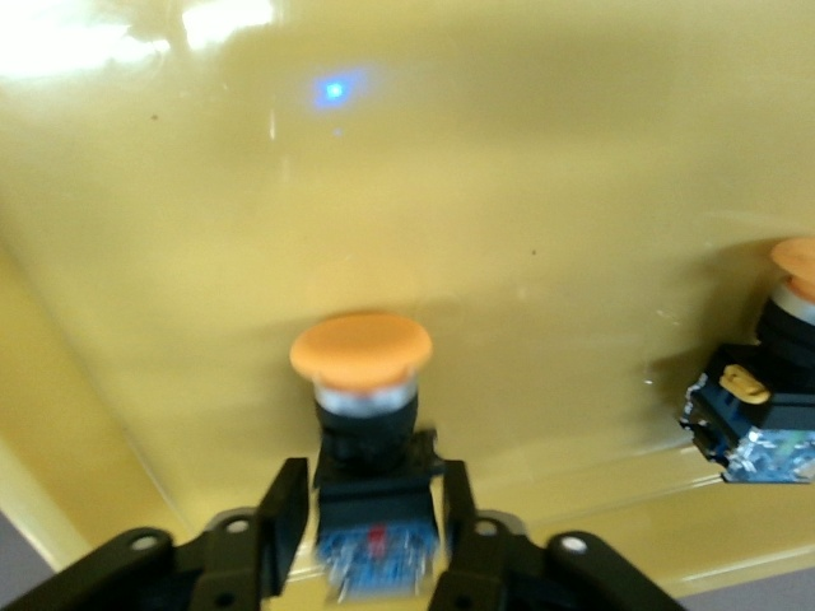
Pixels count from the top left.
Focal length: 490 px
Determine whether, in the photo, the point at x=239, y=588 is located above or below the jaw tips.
Below
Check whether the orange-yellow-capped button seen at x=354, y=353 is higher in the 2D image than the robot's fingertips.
Yes
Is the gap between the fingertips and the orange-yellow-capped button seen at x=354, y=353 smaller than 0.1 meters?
Yes
